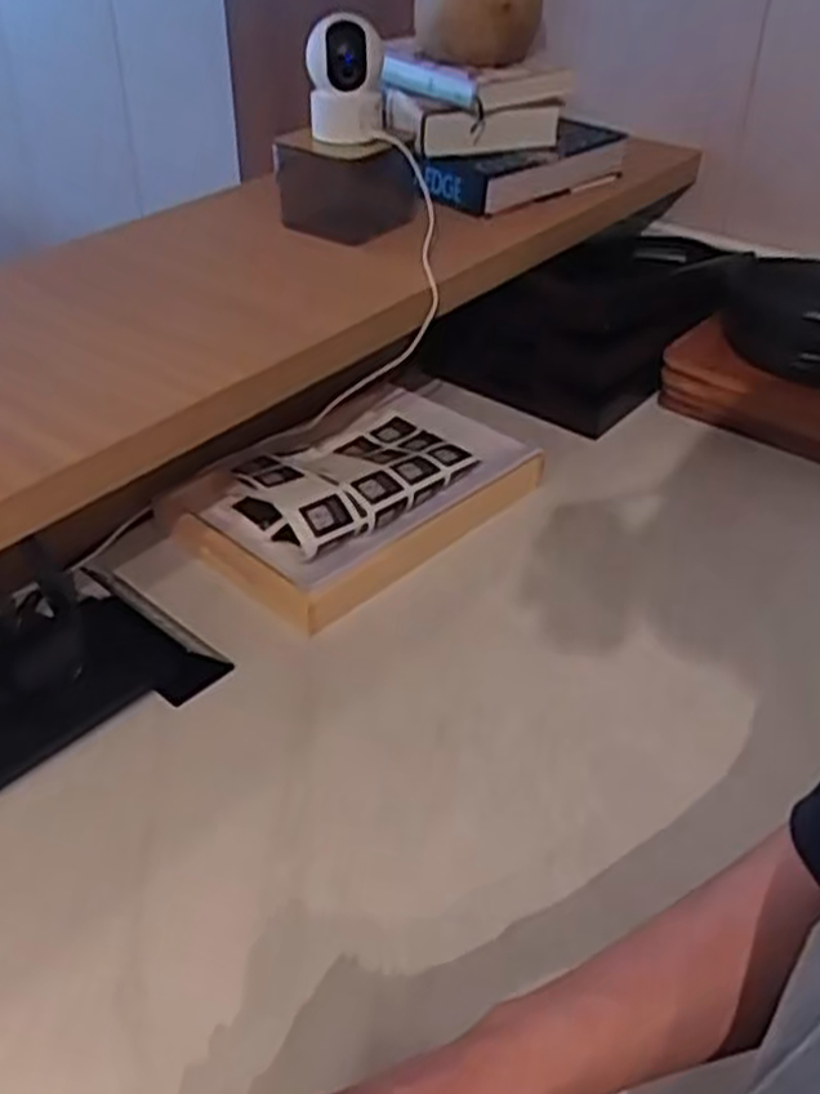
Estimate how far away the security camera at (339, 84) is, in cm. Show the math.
Opposite edges: (344, 11), (344, 157)
Physical span ≈ 14.0 cm
Span in the image = 157 − 11 = 146 px
Focal length ≈ 980 px
Depth = focal length × physical span ÷ span in the image = 980 × 14.0 ÷ 146 = 94.0 cm
